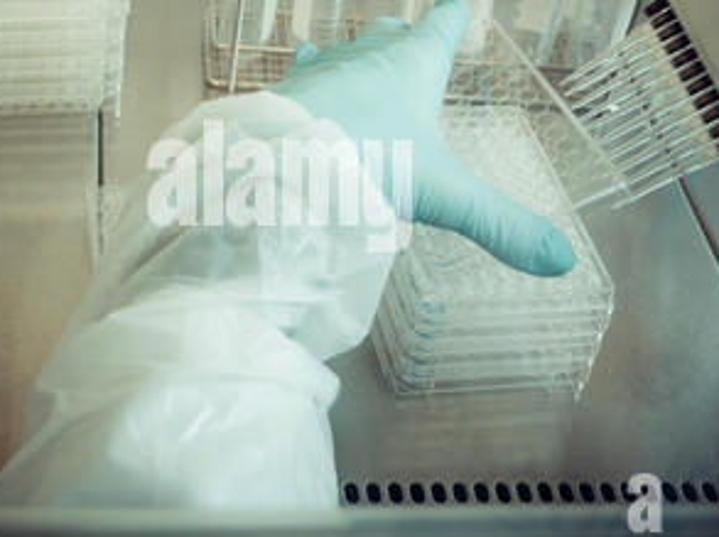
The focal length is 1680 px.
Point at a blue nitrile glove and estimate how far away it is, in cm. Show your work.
Position in the image: (411, 111)
Opposite edges: (347, 42), (545, 273)
Apparent size = sqrt((545 - 347)^2 + (273 - 42)^2) = 304 px
Real size: about 12.5 cm
Depth = focal length * real size / apparent size = 1680 * 12.5 / 304 = 69.1 cm
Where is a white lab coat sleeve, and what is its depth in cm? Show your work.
Position in the image: (207, 339)
Opposite edges: (99, 501), (344, 138)
Apparent size = sqrt((344 - 99)^2 + (501 - 138)^2) = 438 px
Real size: about 16.1 cm
Depth = focal length * real size / apparent size = 1680 * 16.1 / 438 = 61.8 cm
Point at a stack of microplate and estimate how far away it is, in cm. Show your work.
Position in the image: (484, 293)
Opposite edges: (477, 388), (519, 106)
Apparent size = sqrt((519 - 477)^2 + (388 - 106)^2) = 285 px
Real size: about 11.5 cm
Depth = focal length * real size / apparent size = 1680 * 11.5 / 285 = 67.8 cm
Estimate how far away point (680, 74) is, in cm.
68.6
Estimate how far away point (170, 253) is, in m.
0.648
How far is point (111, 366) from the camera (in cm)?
61.4
